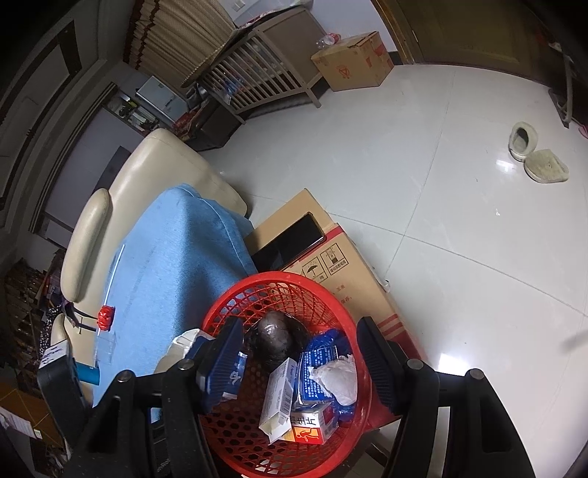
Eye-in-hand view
[request] depth of the tissue at pixel <338, 378>
A. 20 centimetres
B. 8 centimetres
C. 33 centimetres
D. 13 centimetres
[reply] A. 20 centimetres
[request] What depth would a depth sensor at the camera report for the crib at pixel <257, 77>?
A. 143 centimetres
B. 265 centimetres
C. 77 centimetres
D. 489 centimetres
[reply] A. 143 centimetres
[request] Tell me the distance between the camera and the basket at pixel <228, 309>.
A. 14 centimetres
B. 29 centimetres
[reply] B. 29 centimetres
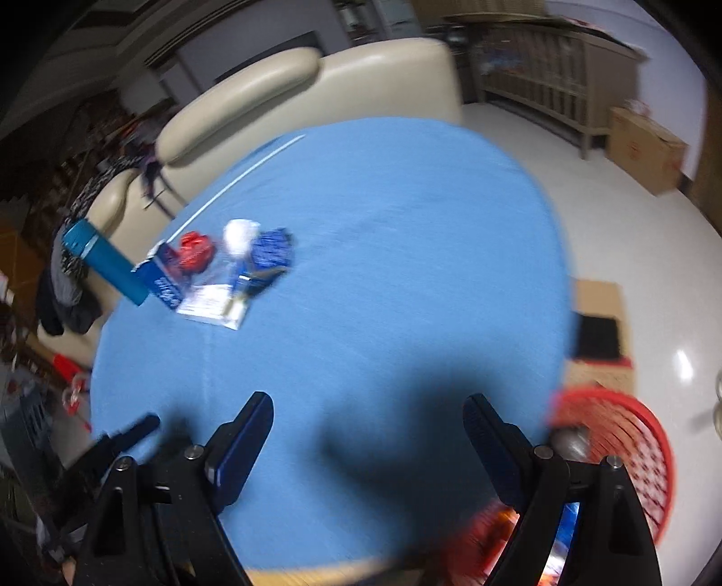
[request] depth of point <474, 269>
A. 22 centimetres
B. 16 centimetres
[reply] A. 22 centimetres
[request] What depth would a depth sensor at the camera report for point <535, 228>?
A. 10 centimetres
B. 15 centimetres
C. 7 centimetres
D. 22 centimetres
[reply] D. 22 centimetres
[request] Tell me the distance between the camera and the white box at pixel <212, 304>.
A. 29 centimetres
B. 63 centimetres
[reply] A. 29 centimetres
